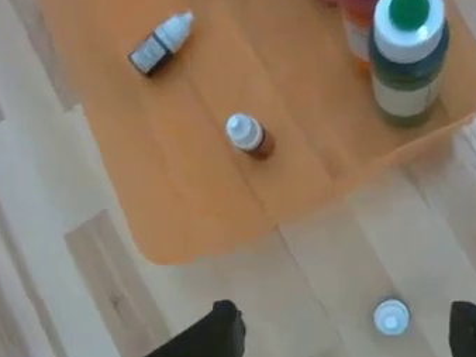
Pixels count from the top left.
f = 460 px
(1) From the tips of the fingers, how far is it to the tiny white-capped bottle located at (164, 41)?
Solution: 24.7 cm
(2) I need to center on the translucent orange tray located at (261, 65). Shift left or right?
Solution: Left
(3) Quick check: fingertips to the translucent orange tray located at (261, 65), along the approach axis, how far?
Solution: 21.6 cm
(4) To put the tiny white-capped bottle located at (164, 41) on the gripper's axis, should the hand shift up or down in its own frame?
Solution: Up
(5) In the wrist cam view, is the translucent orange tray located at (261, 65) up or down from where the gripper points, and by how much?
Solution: Up by 5.7 cm
